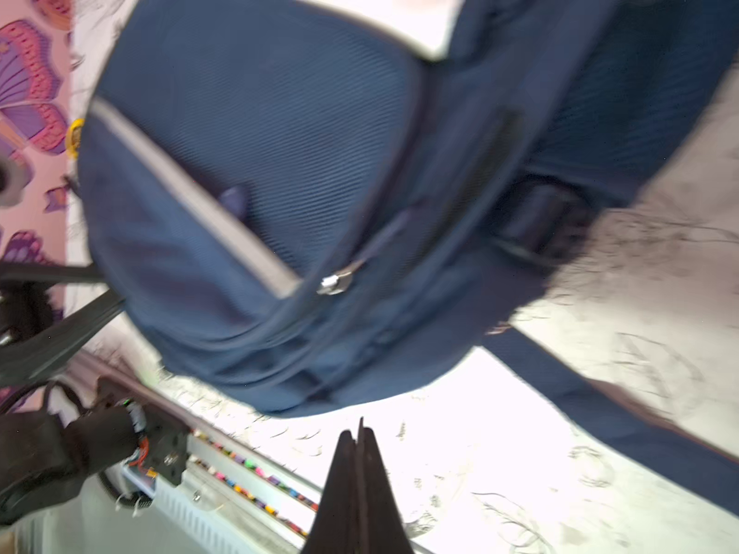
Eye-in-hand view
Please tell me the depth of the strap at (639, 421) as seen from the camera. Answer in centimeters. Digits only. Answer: 17.8
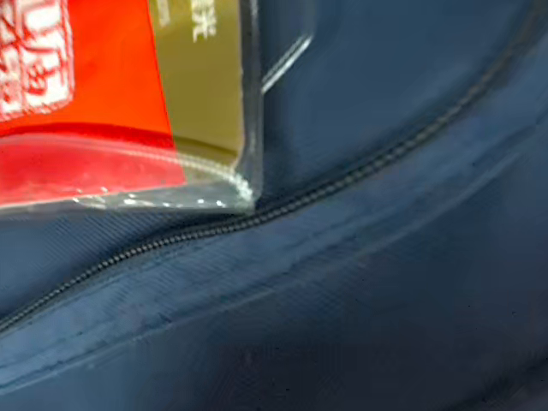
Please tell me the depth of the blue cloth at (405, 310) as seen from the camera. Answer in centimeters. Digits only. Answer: 11.8
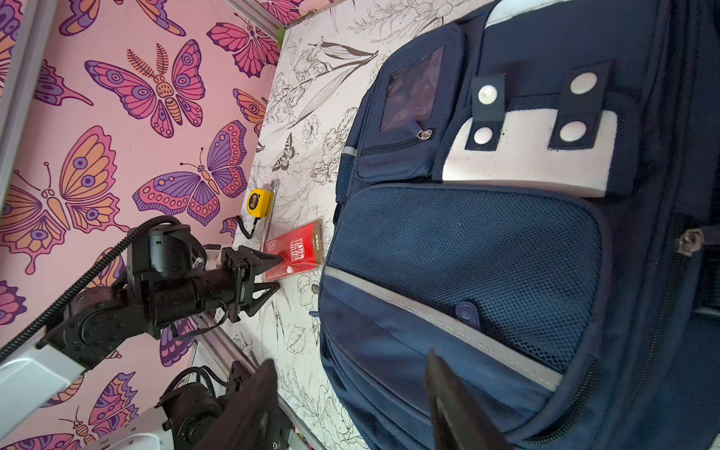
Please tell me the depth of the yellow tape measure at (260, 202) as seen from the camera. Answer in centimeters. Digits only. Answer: 57.5
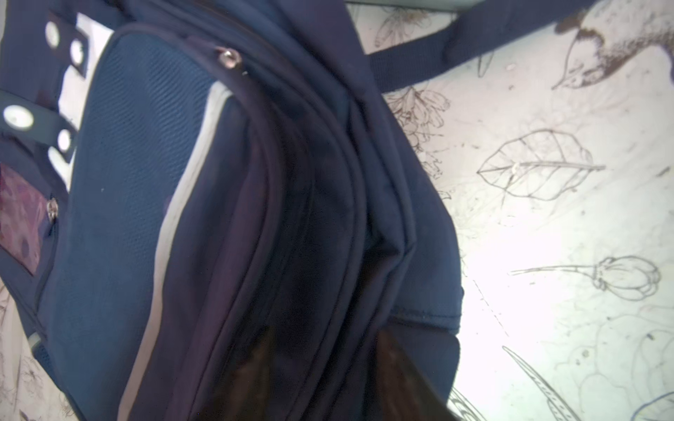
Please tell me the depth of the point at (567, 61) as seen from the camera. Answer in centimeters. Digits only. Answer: 11.5
